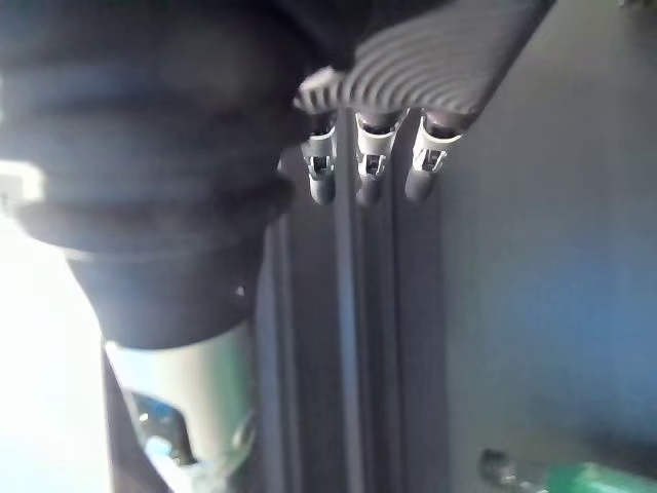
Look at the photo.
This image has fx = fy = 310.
Input: Distance between point column 402, row 16 and point column 164, row 349 please
I need it in cm. Just the number.
Output: 8.1
Input: How far back from the lens is point column 208, row 72 (cm)? Just the number.
Output: 4.5
Input: I need the actual distance from point column 37, row 149 to point column 220, row 380, not the on-screen one. I need it in cm. Just the number.
Output: 5.4
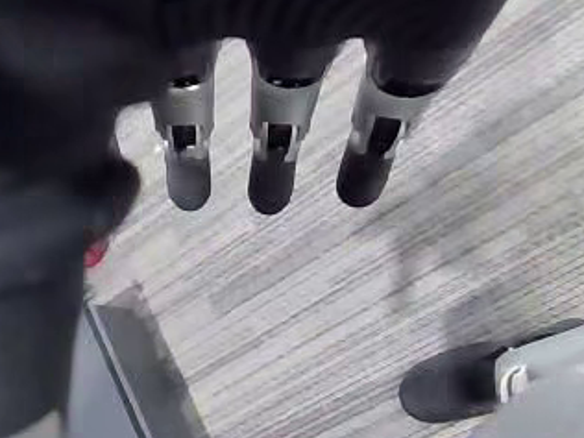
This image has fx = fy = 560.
Input: Distance between point column 435, row 187 and point column 50, row 425 please
I need it in cm. Just the number.
Output: 59.8
Input: How far back from the lens is point column 50, row 425 (cm)? Just the number.
Output: 6.2
Input: I need the actual distance from point column 413, row 292 to point column 483, row 159, not the on-screen one. I need it in cm. Just the number.
Output: 14.8
